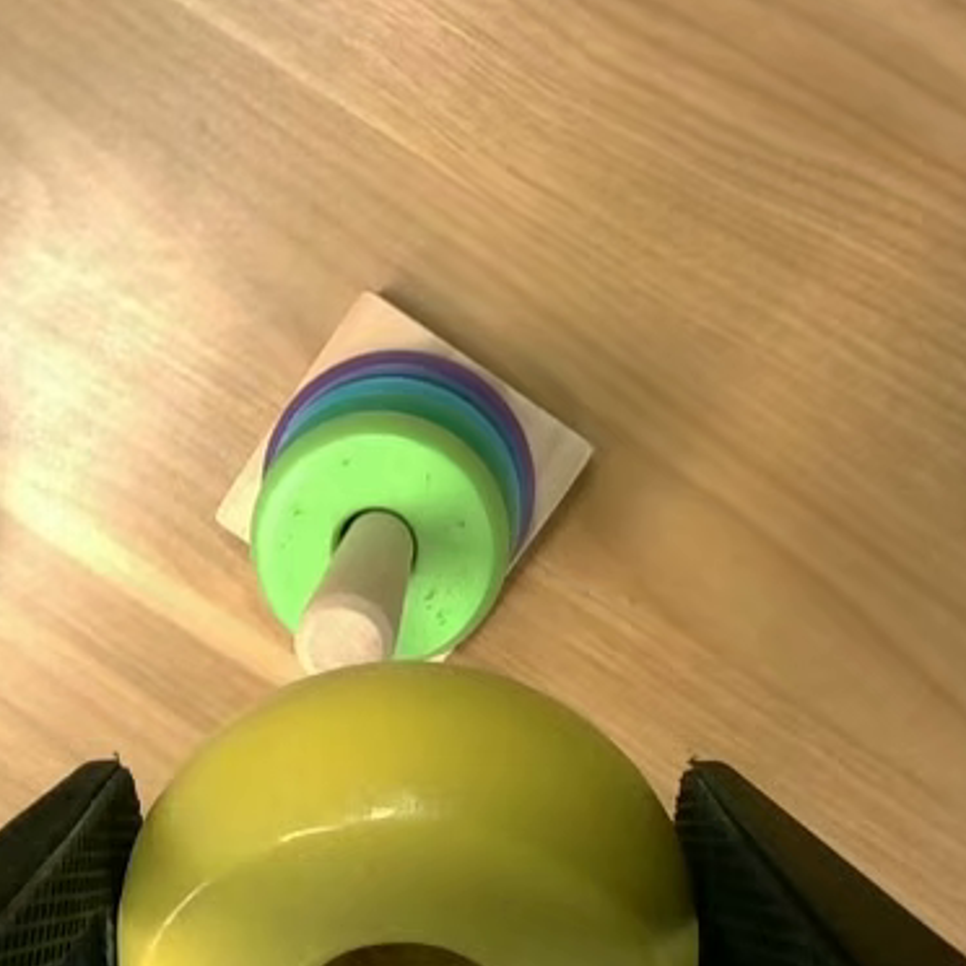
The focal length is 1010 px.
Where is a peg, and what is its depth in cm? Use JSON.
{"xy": [364, 588], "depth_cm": 14.8}
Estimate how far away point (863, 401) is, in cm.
31.1
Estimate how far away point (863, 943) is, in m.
0.060
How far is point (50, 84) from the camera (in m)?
0.312
